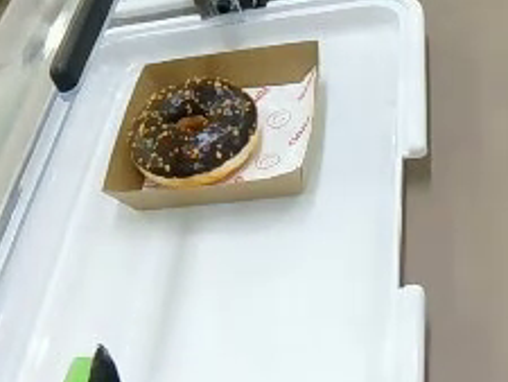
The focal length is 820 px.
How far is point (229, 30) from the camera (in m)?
0.65
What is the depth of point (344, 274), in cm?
47.4
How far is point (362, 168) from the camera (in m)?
0.53
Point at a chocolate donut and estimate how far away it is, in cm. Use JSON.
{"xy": [193, 134], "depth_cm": 56.2}
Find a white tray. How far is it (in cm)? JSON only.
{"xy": [263, 331], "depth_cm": 46.2}
